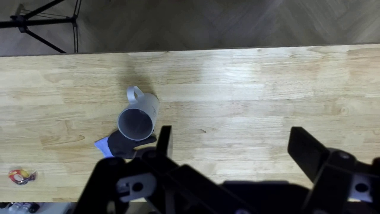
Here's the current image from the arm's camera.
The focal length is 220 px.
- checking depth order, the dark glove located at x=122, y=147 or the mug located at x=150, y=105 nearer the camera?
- The mug
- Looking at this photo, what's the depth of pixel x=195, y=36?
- Approx. 47.0 inches
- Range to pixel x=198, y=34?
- Approx. 46.8 inches
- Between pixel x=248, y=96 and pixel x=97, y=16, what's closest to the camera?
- Pixel x=248, y=96
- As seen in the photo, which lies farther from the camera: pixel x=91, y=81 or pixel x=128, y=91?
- Pixel x=91, y=81
